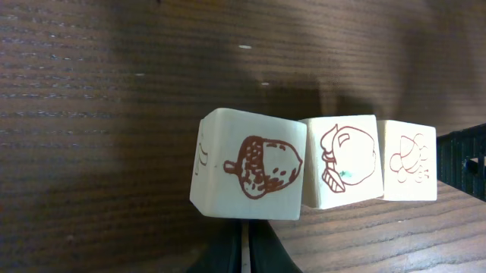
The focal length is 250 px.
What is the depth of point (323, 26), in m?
0.12
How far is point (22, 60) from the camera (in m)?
0.08
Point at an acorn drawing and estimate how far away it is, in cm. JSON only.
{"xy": [266, 167], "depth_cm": 7.3}
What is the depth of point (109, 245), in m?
0.08
